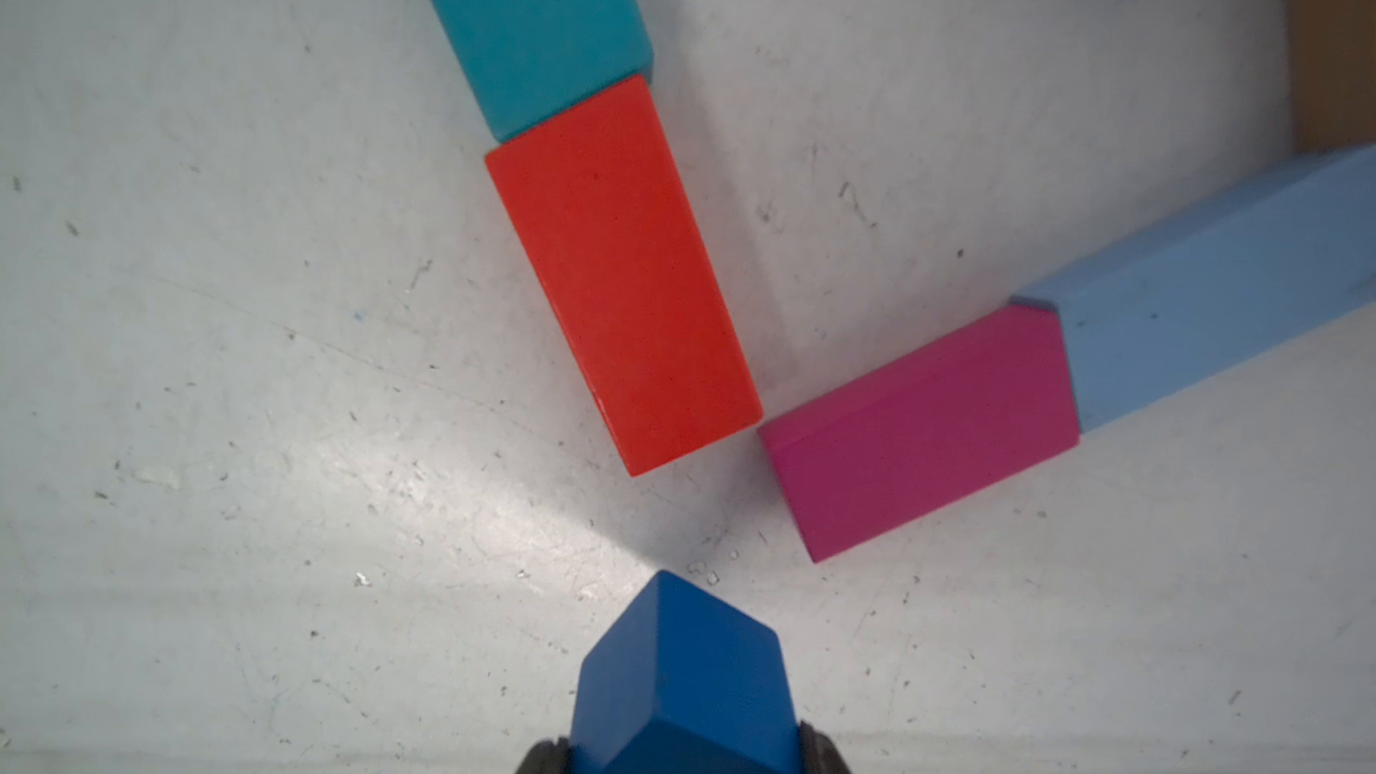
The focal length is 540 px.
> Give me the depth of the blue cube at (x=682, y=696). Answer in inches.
3.2
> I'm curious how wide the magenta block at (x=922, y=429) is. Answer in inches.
1.2
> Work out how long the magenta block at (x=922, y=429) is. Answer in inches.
2.4
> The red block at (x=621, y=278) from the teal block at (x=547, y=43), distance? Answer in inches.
1.4
